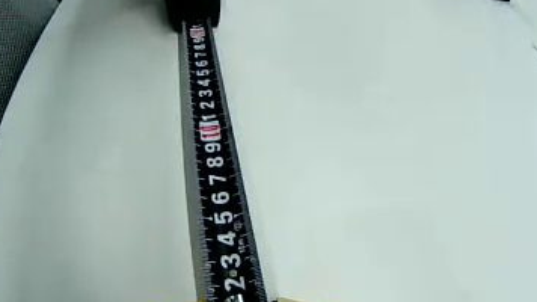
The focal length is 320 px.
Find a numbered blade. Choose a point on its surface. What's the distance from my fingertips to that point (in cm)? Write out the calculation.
Where the fingertips would meet: at (241, 299), depth ≈ 12.5 cm
Numbered blade: at (236, 289), depth ≈ 11.8 cm
Forward = object depth − fingertip depth = 11.8 − 12.5 = -0.7 cm
Right of the fingertips ≈ -0.3 cm
Down from the fingertips ≈ -0.8 cm
Straight-line distance = √(forward² + right² + down²) = √((-0.7)² + (-0.3)² + (-0.8)²) = 1.1 cm
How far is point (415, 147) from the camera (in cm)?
17.3
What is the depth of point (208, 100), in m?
0.185
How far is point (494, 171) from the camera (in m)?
0.160
